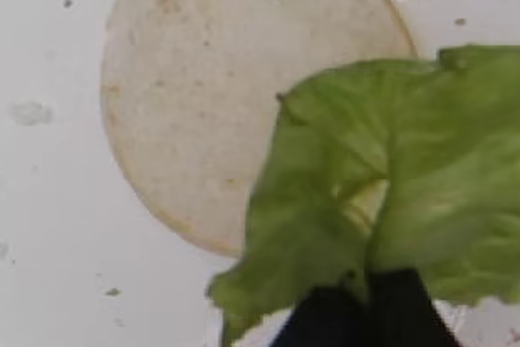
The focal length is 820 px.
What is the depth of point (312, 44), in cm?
21.8
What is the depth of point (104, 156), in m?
0.244
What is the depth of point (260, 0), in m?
0.219
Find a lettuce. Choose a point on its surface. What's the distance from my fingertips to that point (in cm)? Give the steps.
Where the fingertips would meet: pixel (367, 326), depth ~ 11.9 cm
Lettuce: pixel (477, 168), depth ~ 11.3 cm
Forward = object depth - fingertip depth = 11.3 - 11.9 = -0.6 cm
Right of the fingertips ~ 1.5 cm
Down from the fingertips ~ -2.4 cm
Total distance = sqrt(forward**2 + right**2 + down**2) = sqrt((-0.6)**2 + 1.5**2 + (-2.4)**2) = 2.9 cm
